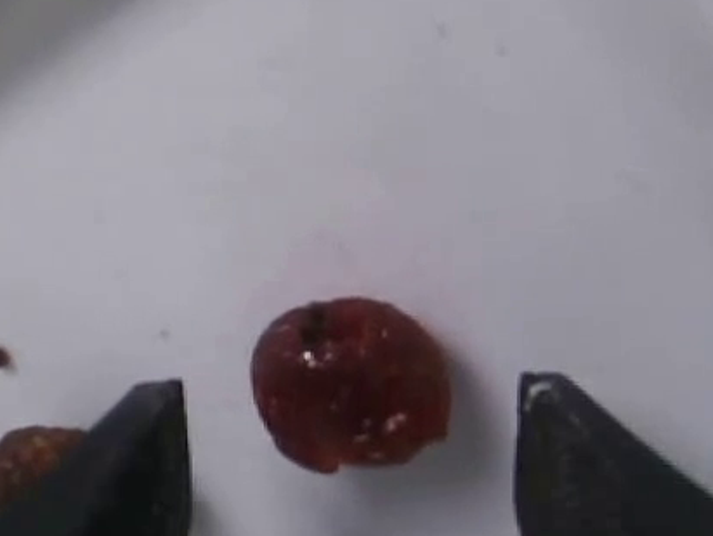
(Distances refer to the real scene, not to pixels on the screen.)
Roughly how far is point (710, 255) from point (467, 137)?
38 mm

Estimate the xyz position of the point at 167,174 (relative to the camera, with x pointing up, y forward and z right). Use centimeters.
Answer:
(1.5, 13.3, -3.0)

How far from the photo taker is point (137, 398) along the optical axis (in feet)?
0.36

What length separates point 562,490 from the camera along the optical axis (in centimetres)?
10.0

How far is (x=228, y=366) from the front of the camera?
145 millimetres

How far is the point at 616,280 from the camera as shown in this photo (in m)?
0.13

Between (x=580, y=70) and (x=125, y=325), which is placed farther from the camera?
(x=125, y=325)

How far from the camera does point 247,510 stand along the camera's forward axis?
0.16 m

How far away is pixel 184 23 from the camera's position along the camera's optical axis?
0.403ft

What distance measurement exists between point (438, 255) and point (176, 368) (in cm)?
5.0

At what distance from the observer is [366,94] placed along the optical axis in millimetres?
122

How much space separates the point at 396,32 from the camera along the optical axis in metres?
0.12

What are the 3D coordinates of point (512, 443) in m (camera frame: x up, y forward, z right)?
(-0.028, 0.141, 0.025)

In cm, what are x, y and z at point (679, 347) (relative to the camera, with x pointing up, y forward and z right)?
(-1.2, 13.0, 4.8)

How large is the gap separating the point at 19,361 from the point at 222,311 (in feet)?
0.13

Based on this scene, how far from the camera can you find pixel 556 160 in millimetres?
122

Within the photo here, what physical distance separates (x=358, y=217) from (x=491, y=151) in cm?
2.3

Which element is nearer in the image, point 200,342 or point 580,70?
point 580,70

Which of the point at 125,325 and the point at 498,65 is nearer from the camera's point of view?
the point at 498,65

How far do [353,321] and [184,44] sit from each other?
0.157 ft

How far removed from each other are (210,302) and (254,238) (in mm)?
14
